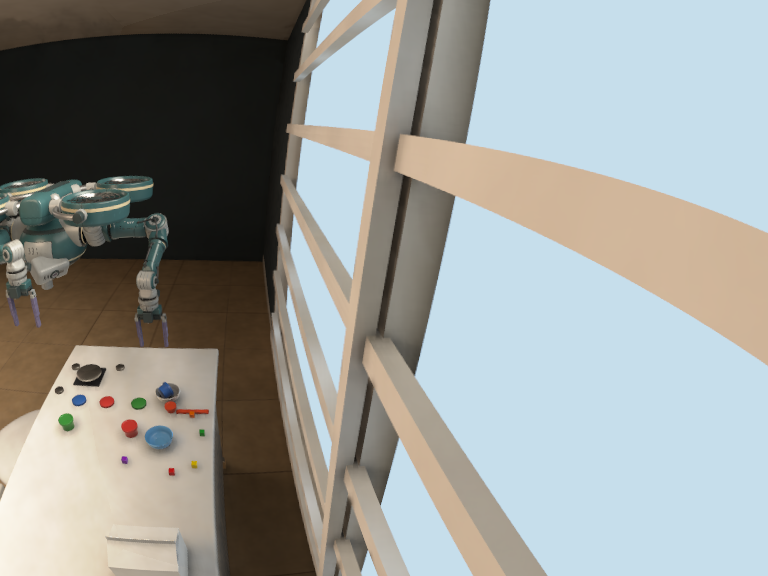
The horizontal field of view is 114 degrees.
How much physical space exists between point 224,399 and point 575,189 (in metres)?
2.547

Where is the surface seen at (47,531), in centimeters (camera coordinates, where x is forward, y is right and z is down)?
(59.5, -89.1, 64.4)

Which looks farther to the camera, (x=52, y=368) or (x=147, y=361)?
(x=52, y=368)

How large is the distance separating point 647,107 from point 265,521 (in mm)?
1981

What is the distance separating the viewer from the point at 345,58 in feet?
2.807

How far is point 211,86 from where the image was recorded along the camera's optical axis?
11.813ft

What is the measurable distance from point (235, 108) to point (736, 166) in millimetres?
4551

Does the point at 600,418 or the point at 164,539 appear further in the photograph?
the point at 164,539

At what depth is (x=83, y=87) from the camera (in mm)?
3030

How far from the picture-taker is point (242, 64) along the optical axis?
3.610 meters

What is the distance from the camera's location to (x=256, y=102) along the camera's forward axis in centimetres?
385.1

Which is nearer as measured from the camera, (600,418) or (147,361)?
(600,418)

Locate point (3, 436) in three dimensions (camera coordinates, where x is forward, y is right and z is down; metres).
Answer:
(0.960, -1.584, 0.618)

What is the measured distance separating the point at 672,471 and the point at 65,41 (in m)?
5.418

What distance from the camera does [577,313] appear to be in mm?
233

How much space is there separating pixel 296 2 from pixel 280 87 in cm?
154.3

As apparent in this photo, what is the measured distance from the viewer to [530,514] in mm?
256

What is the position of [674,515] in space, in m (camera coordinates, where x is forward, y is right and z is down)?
(0.144, 0.160, 0.125)

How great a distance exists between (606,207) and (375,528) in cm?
43.1

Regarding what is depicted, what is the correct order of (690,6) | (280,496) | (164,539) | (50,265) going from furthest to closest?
(280,496) > (50,265) > (164,539) > (690,6)

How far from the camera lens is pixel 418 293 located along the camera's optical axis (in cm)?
40.7

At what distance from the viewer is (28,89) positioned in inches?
107.15

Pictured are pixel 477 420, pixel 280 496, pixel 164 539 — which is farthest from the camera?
pixel 280 496
